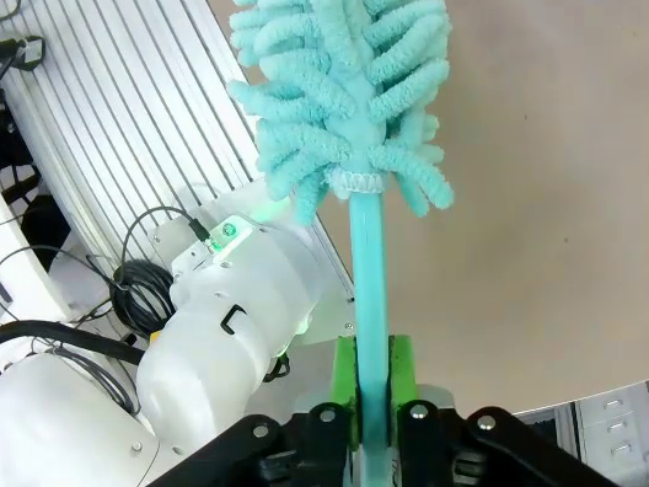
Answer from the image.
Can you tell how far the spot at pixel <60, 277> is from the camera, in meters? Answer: 0.712 m, roughly.
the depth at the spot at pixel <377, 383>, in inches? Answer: Somewhere near 4.8 in.
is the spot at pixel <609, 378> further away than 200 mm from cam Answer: yep
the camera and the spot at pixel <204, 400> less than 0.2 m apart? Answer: nope
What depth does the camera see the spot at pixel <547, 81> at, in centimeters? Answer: Depth: 25.8 cm.
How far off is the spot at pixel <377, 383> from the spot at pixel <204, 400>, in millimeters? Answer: I get 271 mm.
